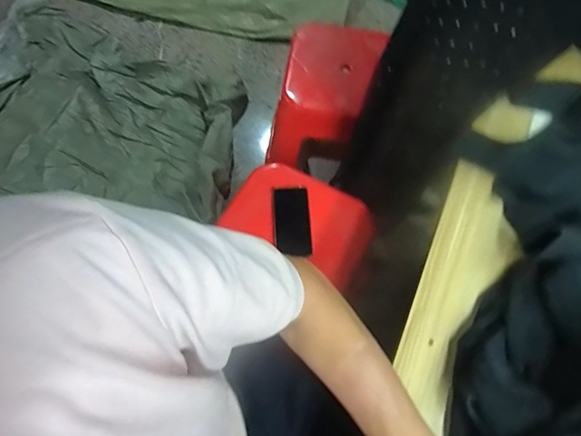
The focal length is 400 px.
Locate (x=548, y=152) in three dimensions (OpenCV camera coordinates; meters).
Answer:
(0.407, -0.103, 0.634)

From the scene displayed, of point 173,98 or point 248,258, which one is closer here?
point 248,258

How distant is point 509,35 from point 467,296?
0.371 meters

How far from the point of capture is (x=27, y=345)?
173 millimetres

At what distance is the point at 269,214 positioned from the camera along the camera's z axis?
852 millimetres

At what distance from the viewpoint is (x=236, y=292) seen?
29.7 centimetres

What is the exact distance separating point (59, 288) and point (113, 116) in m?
1.521

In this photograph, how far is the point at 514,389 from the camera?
1.533 feet

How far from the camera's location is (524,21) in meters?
0.544

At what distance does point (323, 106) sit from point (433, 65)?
1.326 feet

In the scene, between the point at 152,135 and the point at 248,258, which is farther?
the point at 152,135

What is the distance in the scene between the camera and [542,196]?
2.032 ft

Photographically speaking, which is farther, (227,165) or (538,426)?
(227,165)

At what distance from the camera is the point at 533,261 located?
54.5 centimetres

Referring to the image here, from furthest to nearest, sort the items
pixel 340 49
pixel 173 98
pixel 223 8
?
pixel 223 8 → pixel 173 98 → pixel 340 49

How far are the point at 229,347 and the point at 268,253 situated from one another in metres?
0.085

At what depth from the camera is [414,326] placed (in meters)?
0.558

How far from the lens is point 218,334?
30.5cm

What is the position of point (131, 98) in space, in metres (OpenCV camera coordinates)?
(-0.608, -0.454, 1.534)

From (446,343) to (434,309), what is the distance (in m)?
0.047

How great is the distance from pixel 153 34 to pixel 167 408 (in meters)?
1.743

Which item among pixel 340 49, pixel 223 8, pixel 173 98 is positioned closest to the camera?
pixel 340 49

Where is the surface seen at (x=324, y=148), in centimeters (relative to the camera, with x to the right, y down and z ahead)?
(12.4, -25.4, 146.1)
